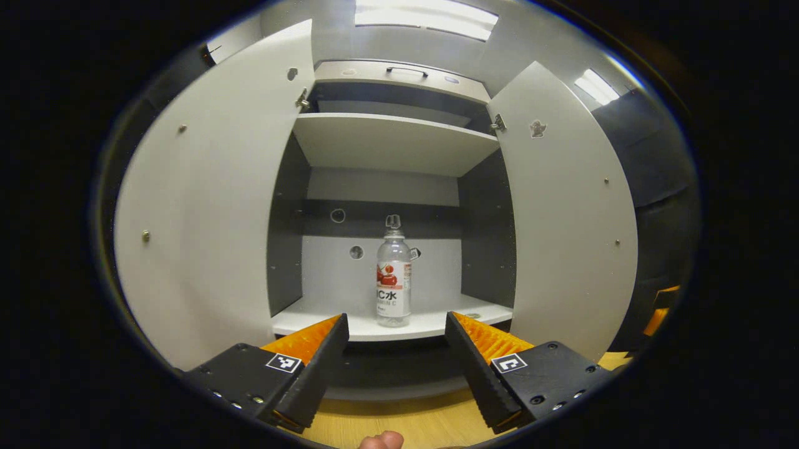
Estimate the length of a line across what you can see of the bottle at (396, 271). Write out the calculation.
Real span ~ 5.6 cm
Edges: (377, 270), (411, 272)
Span in the image = sqrt((411 - 377)**2 + (272 - 270)**2) = 34 px
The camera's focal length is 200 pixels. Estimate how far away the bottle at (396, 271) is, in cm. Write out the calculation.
Distance = focal length * real span / span in the image = 200 * 5.6 / 34 = 32.9 cm
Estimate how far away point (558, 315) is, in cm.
22.9
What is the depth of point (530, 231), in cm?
32.7
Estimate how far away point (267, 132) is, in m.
0.200
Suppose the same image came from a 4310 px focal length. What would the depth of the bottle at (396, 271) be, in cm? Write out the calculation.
Distance = focal length * real span / span in the image = 4310 * 5.6 / 34 = 709.9 cm
